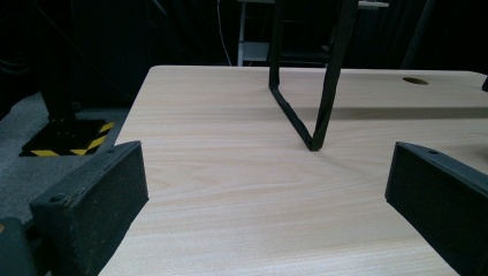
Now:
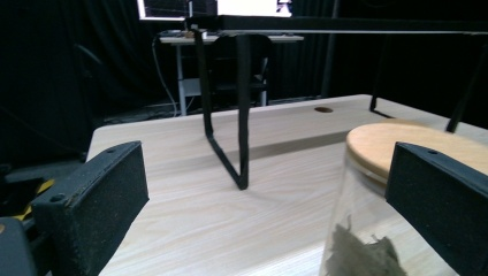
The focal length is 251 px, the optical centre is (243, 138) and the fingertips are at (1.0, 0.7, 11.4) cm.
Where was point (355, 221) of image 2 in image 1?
out of view
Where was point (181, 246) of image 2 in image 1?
[232, 202]
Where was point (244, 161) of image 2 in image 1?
[322, 120]
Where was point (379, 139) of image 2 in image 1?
out of view
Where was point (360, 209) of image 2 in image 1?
out of view
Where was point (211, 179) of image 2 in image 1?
[273, 133]
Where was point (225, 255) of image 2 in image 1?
[288, 226]
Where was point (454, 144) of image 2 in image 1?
out of view
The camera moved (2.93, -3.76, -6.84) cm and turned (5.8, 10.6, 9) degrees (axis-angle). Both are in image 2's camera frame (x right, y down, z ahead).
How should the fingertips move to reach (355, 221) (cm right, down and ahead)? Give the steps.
Same point in image 1: out of view, so can't triangulate
Estimated depth ≈ 12.5 cm
Right of the camera = (x − centre x) × depth / focal length = (355 − 243) × 12.5 / 251 = 5.6 cm
Down from the camera = (y − centre y) × depth / focal length = (221 − 138) × 12.5 / 251 = 4.1 cm
Offset = (right, down, depth) − fingertips = (5.6, 4.1, 12.5) − (1.0, 0.7, 11.4) = (4.6, 3.4, 1.1) cm
Would closing now pinch that exact spot? no
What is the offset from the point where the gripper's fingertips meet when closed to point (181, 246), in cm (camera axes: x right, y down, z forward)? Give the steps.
Same point in image 1: (232, 202)
Lens distortion: small
With the camera's turn undone = (232, 202) rotated by (-5.8, -10.6, -9) degrees = (197, 236)
Shift in x = 197 − 181 = 16 px
Pixels from centre = 197 − 243 = -46 px
Depth = (focal length × move right − pixels from centre × move ahead) / shift = (251 × 2.93 − (-46) × (-6.84)) / 16 = (735.43 − 314.64) / 16 = 420.79 / 16 = 26.3 cm
Right of the camera ≈ -6.6 cm
Down from the camera ≈ 11.4 cm
Offset = (right, down, depth) − fingertips = (-6.6, 11.4, 26.3) − (1.0, 0.7, 11.4) = (-7.6, 10.7, 14.9) cm
Would closing now pinch that exact spot? no
